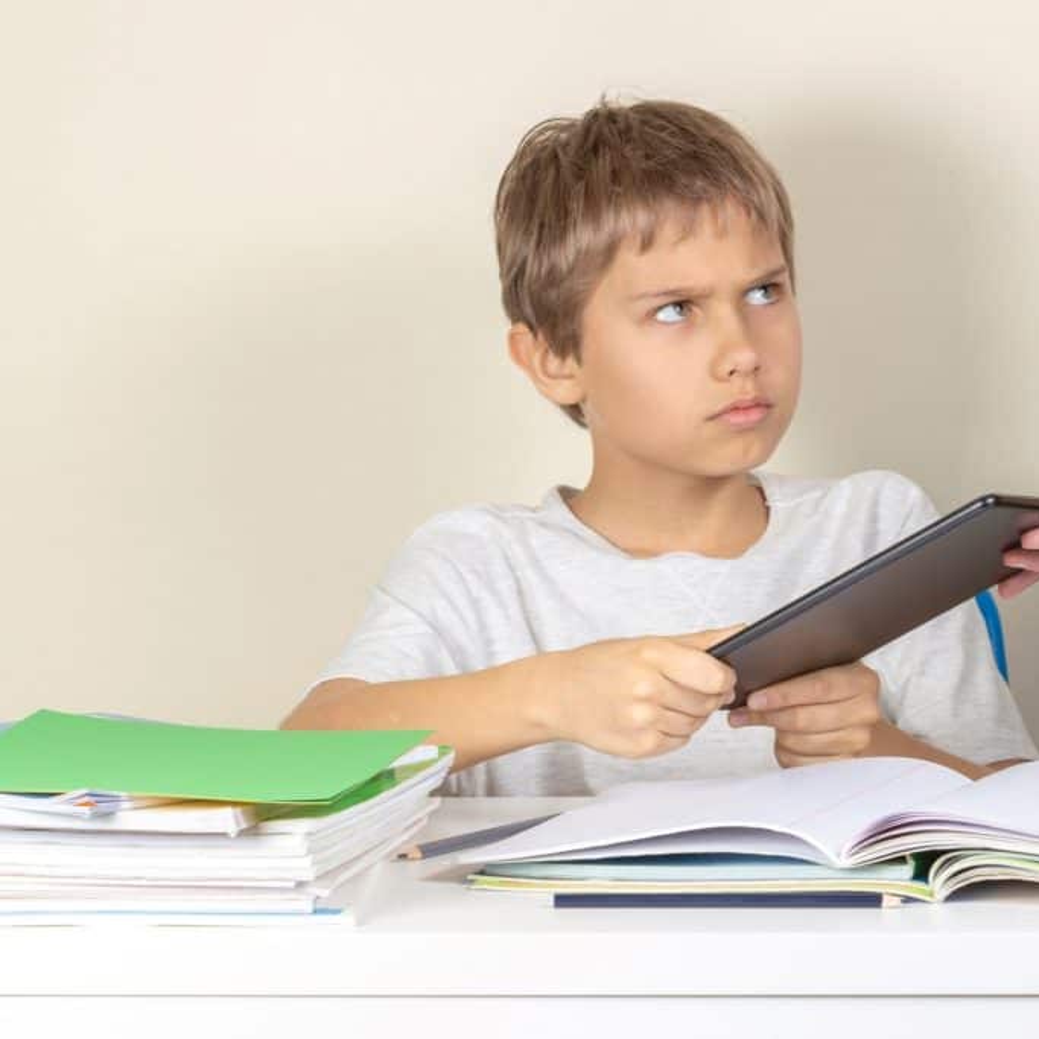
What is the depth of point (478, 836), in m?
2.051
